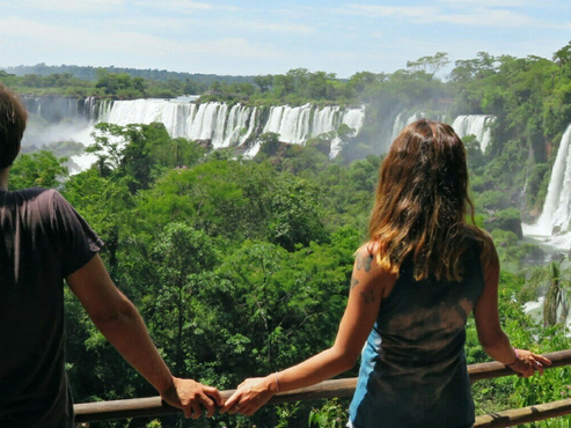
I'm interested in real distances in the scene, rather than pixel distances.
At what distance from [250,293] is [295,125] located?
4044 cm

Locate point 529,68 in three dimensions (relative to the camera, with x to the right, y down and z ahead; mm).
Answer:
(16995, -10118, 52460)

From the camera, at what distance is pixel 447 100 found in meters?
64.6

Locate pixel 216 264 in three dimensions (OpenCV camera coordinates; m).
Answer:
(-2.09, 1.53, 23.23)

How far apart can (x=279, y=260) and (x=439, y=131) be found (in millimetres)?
22607

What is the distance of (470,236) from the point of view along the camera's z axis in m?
1.54

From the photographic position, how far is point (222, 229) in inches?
1208

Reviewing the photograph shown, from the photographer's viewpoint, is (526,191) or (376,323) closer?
(376,323)

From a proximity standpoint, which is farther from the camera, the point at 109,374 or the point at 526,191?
the point at 526,191

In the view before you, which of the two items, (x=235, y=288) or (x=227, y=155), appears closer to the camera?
(x=235, y=288)

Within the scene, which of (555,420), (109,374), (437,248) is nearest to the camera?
(437,248)

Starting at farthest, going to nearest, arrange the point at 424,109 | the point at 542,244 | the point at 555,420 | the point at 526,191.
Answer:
the point at 424,109, the point at 526,191, the point at 542,244, the point at 555,420

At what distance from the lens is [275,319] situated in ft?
74.8

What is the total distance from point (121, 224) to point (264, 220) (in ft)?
28.2

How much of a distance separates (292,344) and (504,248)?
16.2 meters

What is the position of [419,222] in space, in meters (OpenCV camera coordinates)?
(0.27, 0.02, 1.50)

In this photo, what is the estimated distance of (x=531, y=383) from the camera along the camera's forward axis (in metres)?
4.63

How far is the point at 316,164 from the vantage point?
5747cm

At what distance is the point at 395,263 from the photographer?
1.47 metres

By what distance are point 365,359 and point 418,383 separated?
12 cm

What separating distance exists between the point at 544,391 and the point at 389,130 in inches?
2322

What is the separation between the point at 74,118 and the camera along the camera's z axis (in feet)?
231

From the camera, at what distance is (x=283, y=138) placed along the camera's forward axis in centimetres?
6123
